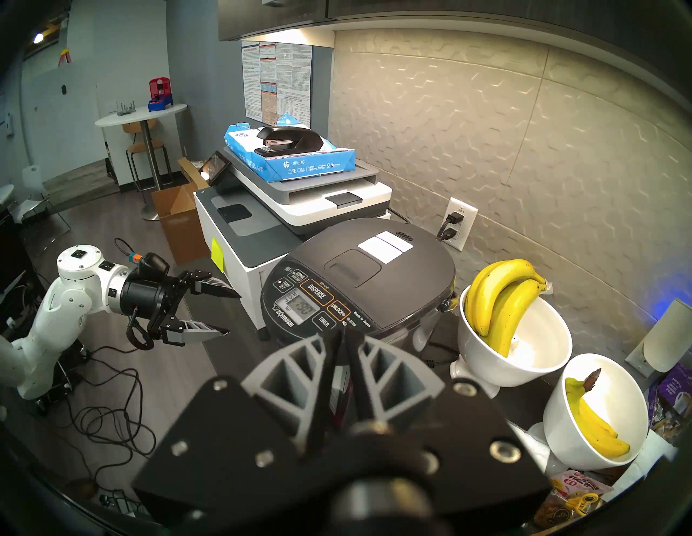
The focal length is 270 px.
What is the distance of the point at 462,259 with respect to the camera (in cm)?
66.4

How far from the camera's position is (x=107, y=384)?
1259 millimetres

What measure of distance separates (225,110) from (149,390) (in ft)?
5.783

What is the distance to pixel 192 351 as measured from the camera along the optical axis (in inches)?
59.35

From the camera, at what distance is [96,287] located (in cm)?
35.0

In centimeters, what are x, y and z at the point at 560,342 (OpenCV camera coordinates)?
(42.1, 15.5, 44.5)

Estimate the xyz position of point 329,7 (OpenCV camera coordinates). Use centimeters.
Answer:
(-1.6, -31.6, 27.5)

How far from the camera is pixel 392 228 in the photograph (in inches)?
16.61

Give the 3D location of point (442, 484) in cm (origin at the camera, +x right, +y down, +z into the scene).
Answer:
(1.9, 4.3, 4.3)

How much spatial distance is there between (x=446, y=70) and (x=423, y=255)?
45.1cm

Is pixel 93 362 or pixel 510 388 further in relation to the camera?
pixel 93 362

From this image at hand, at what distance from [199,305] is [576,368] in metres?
0.861

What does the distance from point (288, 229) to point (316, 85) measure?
0.606m

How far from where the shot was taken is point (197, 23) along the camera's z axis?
1.538m

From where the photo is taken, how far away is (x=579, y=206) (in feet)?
1.382

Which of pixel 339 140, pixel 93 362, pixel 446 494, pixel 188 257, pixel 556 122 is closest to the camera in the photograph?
pixel 446 494

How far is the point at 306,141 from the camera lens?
608 millimetres

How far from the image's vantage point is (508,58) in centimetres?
41.4

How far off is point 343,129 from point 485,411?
91.7 centimetres

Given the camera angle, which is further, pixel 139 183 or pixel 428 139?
pixel 139 183

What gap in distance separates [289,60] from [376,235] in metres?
0.946

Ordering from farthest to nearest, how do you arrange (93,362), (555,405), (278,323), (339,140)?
(93,362)
(339,140)
(555,405)
(278,323)
